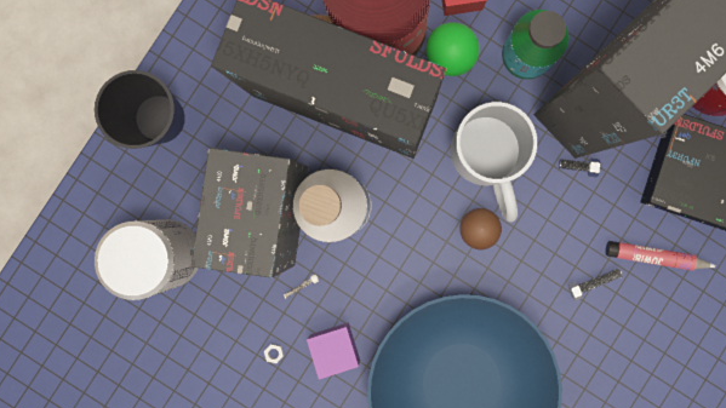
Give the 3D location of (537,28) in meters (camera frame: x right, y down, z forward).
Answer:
(0.145, -0.147, 0.797)

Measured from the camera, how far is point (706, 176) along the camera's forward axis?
891 millimetres

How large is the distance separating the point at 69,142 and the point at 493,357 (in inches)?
45.93

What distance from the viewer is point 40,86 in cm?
185.3

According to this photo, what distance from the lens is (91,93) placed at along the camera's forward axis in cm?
184.8

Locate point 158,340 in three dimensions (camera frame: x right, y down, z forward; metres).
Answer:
(-0.195, 0.131, 0.951)

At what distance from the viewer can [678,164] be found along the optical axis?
0.89 meters

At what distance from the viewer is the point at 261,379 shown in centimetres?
94.7

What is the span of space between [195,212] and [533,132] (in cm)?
33.9

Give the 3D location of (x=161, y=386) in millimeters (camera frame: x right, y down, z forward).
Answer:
(-191, 174, 951)

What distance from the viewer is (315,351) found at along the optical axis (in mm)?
907

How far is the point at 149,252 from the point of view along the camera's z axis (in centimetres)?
82.9

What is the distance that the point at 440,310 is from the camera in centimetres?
90.7

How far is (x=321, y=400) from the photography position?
94.5cm
